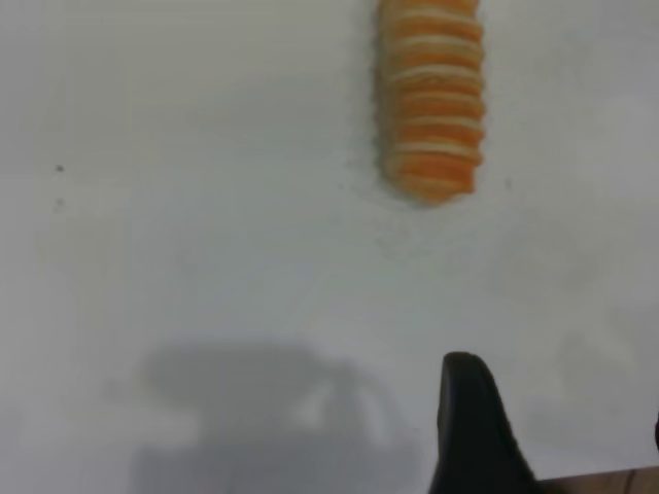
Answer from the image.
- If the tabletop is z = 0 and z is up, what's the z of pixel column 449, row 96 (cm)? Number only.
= 4.0
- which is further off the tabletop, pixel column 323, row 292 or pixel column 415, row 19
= pixel column 415, row 19
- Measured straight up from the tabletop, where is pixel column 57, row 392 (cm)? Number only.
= 0.0
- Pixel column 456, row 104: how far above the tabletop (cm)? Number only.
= 3.9
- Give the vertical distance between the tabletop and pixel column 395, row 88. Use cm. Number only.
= 2.9
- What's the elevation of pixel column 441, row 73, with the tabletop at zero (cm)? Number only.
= 4.0
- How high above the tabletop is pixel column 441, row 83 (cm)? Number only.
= 4.0
